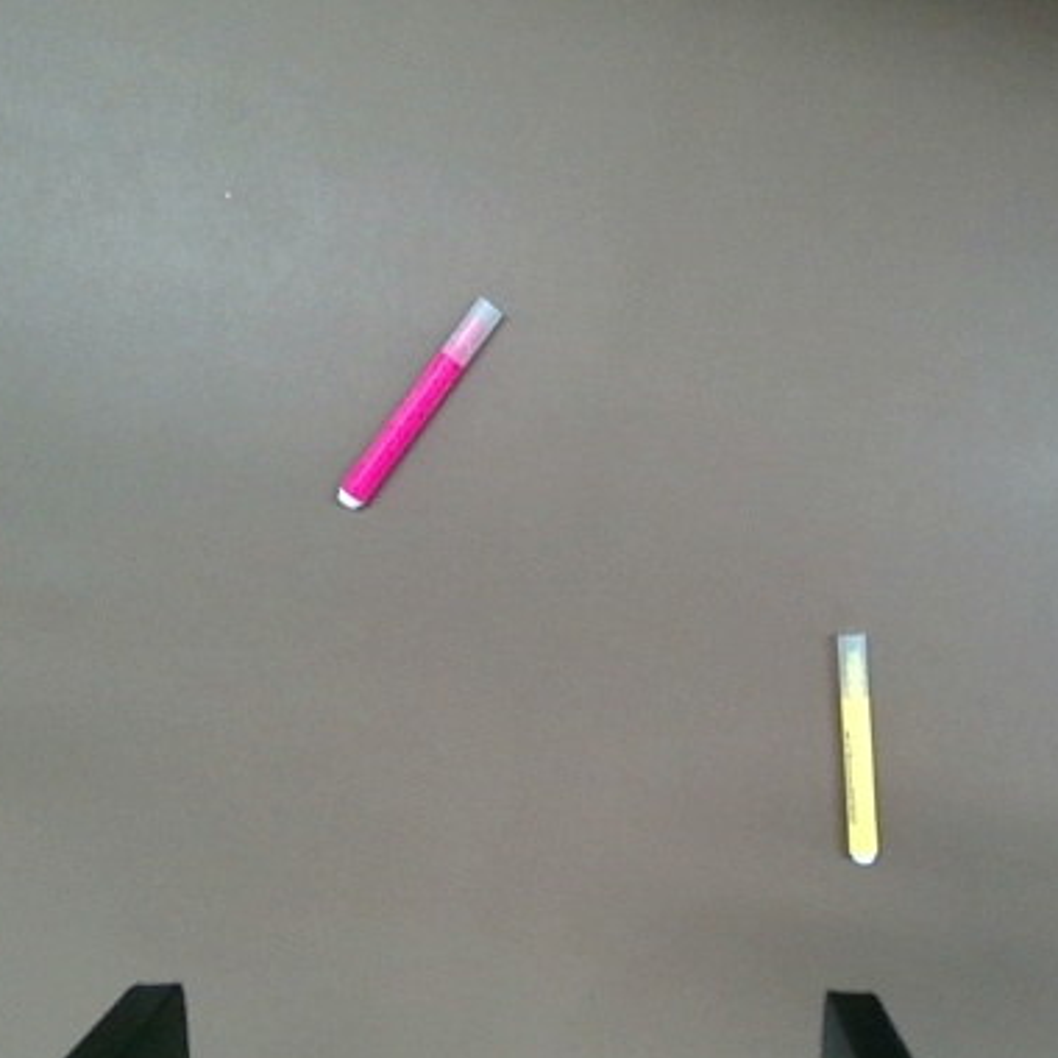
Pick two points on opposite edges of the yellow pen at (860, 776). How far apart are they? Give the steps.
Physical size: about 13.2 cm
Edge pixels: (853, 635), (865, 863)
Apparent size = sqrt((865 - 853)^2 + (863 - 635)^2) = 228 px
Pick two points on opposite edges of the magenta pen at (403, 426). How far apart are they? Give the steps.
Physical size: about 13.3 cm
Edge pixels: (345, 506), (491, 306)
Apparent size = sqrt((491 - 345)^2 + (506 - 306)^2) = 248 px
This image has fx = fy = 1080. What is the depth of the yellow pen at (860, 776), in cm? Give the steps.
Depth = focal length * physical size / apparent size = 1080 * 13.2 / 228 = 62.5 cm
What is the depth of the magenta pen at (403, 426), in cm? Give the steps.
Depth = focal length * physical size / apparent size = 1080 * 13.3 / 248 = 57.9 cm
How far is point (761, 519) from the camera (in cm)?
59.8
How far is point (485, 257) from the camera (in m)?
0.578
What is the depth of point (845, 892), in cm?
62.7
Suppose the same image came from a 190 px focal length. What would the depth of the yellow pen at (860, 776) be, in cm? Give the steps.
Depth = focal length * physical size / apparent size = 190 * 13.2 / 228 = 11.0 cm
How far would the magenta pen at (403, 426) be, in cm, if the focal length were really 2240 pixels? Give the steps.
Depth = focal length * physical size / apparent size = 2240 * 13.3 / 248 = 120.1 cm
